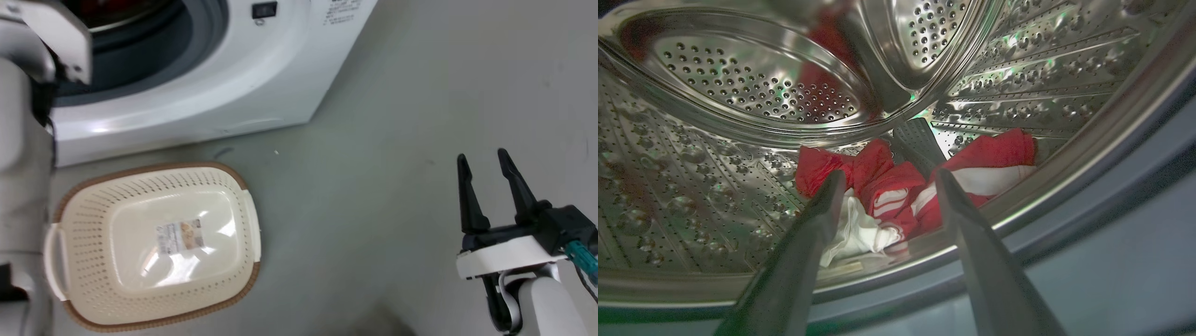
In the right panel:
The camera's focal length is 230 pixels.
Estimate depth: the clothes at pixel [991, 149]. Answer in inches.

10.0 inches

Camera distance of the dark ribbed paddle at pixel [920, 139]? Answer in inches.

14.7 inches

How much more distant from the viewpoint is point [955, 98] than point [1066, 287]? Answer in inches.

10.2 inches

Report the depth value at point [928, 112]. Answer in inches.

16.2 inches

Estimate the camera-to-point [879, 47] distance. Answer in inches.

14.1 inches

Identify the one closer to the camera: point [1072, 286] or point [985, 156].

Point [1072, 286]

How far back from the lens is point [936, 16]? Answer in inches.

13.7 inches

